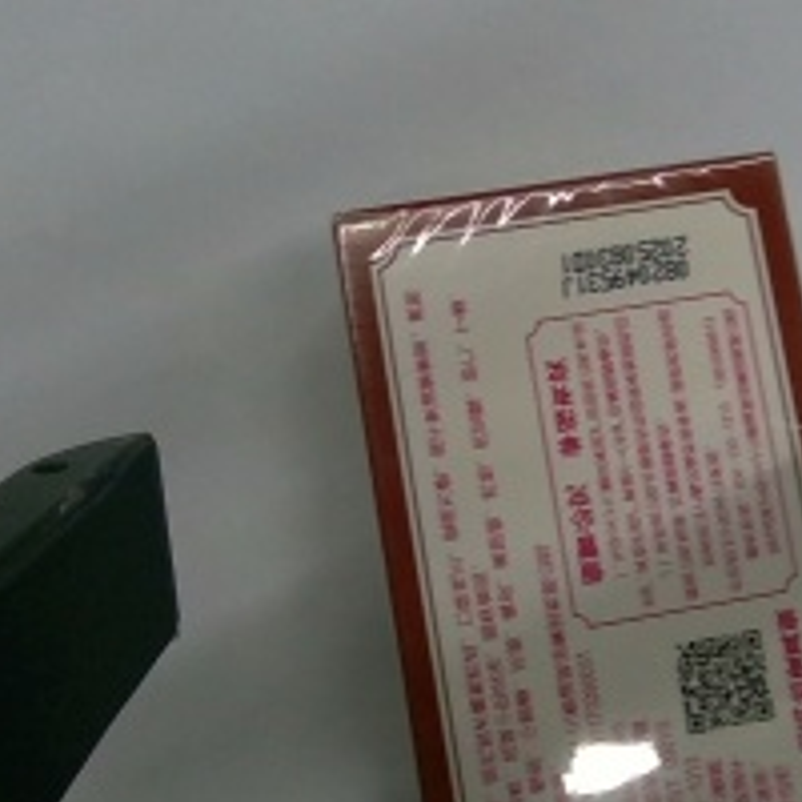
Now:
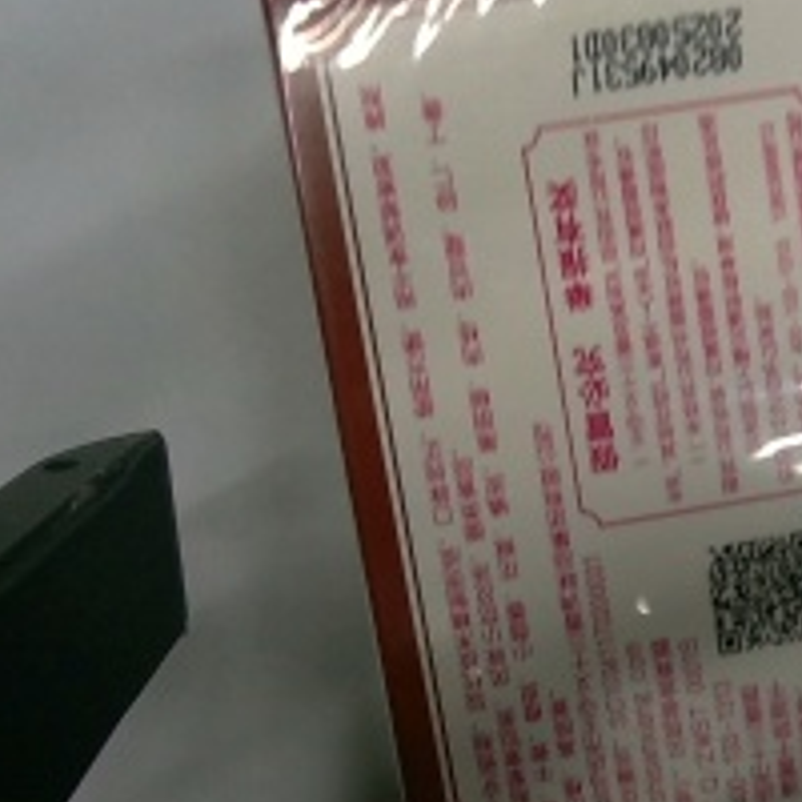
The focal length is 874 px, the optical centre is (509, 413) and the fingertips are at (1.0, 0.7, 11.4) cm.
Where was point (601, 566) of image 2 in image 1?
[591, 659]
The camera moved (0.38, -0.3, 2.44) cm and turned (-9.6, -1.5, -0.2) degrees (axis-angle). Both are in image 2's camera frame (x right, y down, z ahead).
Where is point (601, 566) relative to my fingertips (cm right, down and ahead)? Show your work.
Same point in image 1: (591, 659)
Lens distortion: small
With the camera's turn undone = (591, 659) rotated by (9.6, 1.5, 0.2) degrees = (611, 507)
Disparity in y = 507 - 566 = -59 px
Pixels from centre = 507 - 413 = 94 px
Depth = (focal length * move down - pixels from centre * move ahead) / disparity = (874 * (-0.3) - 94 * 2.44) / (-59) = (-262.2 - 229.36) / (-59) = -491.56 / (-59) = 8.3 cm
Right of the camera = (x - centre x) * depth / focal length = (601 - 509) * 8.3 / 874 = 0.9 cm
Down from the camera = (y - centre y) * depth / focal length = (566 - 413) * 8.3 / 874 = 1.5 cm
Offset = (right, down, depth) - fingertips = (0.9, 1.5, 8.3) - (1.0, 0.7, 11.4) = (-0.1, 0.8, -3.1) cm
Would the fingertips close on that exact spot? maybe
